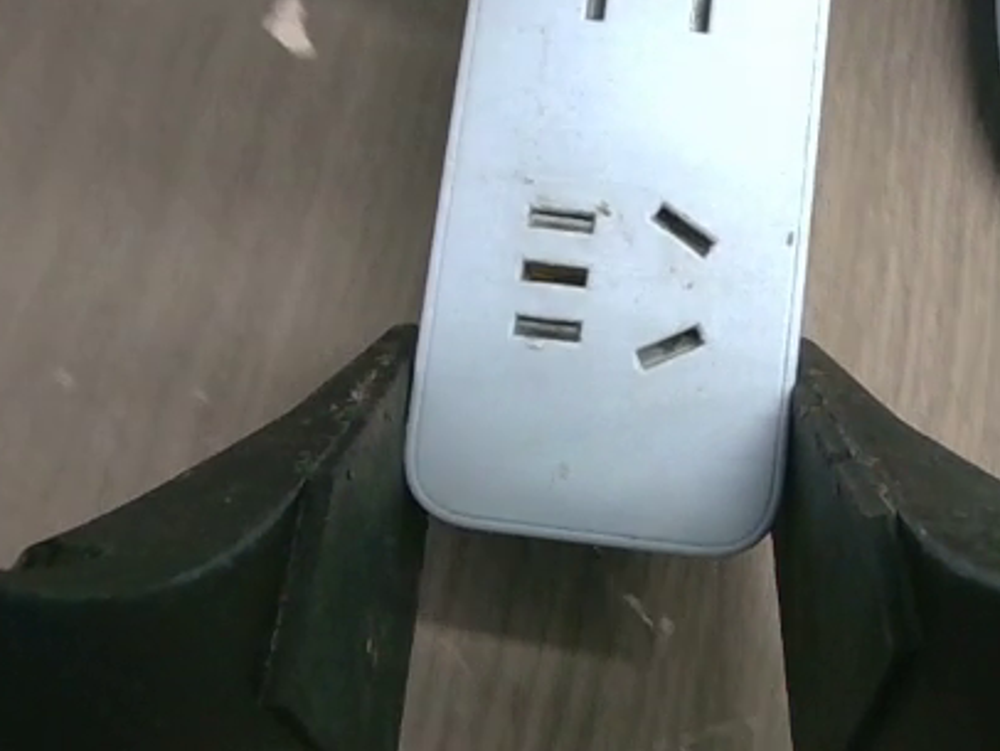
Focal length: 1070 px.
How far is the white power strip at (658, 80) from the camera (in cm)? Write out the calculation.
Real size ~ 4.4 cm
Edge pixels: (463, 56), (818, 100)
Apparent size = sqrt((818 - 463)**2 + (100 - 56)**2) = 358 px
Depth = focal length * real size / apparent size = 1070 * 4.4 / 358 = 13.2 cm
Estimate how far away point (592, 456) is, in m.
0.12
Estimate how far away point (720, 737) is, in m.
0.15
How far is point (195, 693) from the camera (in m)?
0.06
